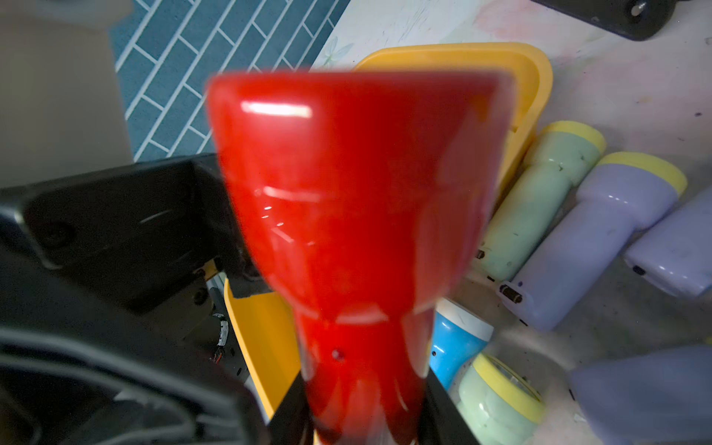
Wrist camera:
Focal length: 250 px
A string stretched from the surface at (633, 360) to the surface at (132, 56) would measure 737 mm.
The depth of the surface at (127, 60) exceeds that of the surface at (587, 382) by 301 mm.
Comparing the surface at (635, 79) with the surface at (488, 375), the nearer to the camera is the surface at (488, 375).
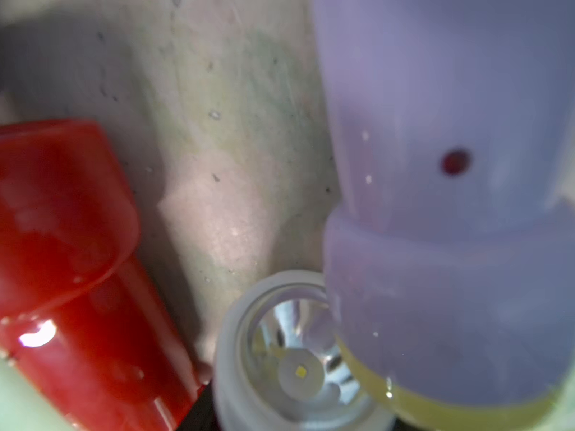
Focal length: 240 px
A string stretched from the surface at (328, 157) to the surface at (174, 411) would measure 98 mm.
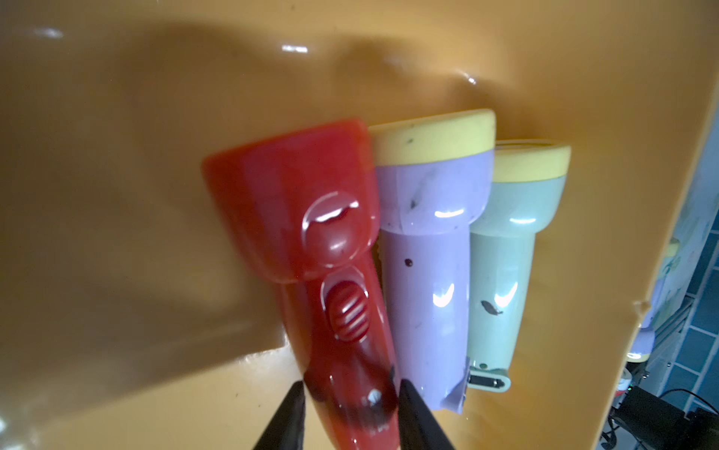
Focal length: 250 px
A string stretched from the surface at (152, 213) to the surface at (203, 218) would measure 14 mm.
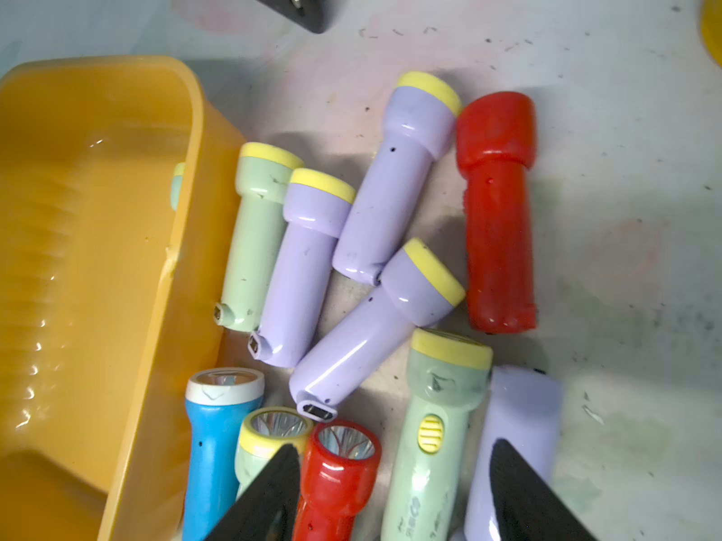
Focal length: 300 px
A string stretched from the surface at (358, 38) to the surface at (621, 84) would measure 194 mm.
